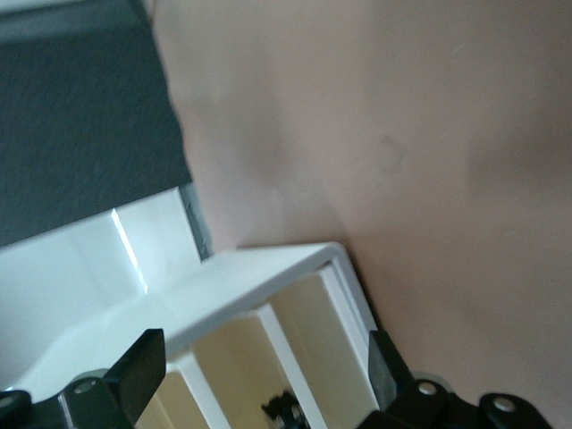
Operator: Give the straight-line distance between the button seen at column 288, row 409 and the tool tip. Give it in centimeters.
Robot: Around 18.6 cm, I'd say.
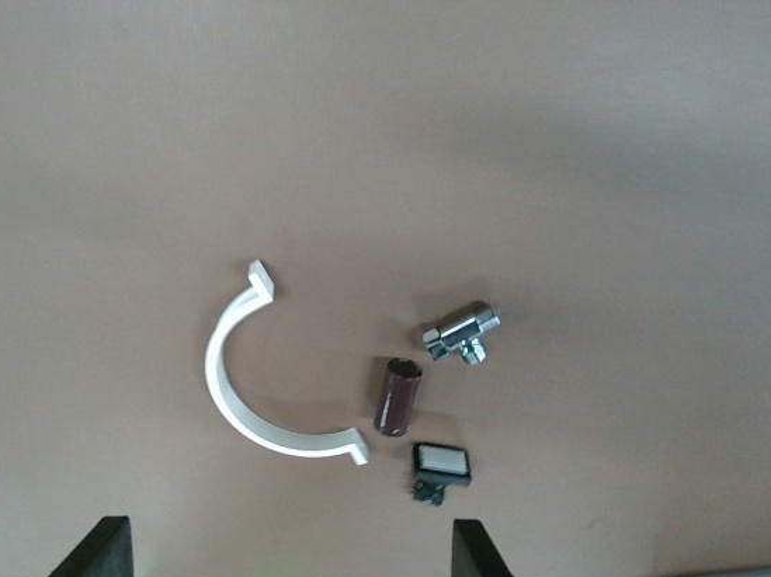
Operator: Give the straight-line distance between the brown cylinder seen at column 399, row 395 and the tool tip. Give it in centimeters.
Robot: Around 28.7 cm, I'd say.
